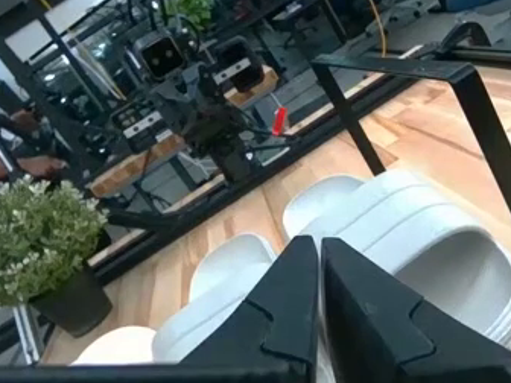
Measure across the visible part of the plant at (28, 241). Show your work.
True size ≈ 14.5 cm
Opposite edges: (15, 183), (41, 294)
Apparent size = sqrt((41 - 15)^2 + (294 - 183)^2) = 114 px
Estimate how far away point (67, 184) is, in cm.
67.0
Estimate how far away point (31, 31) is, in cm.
465.9
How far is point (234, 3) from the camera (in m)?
4.66
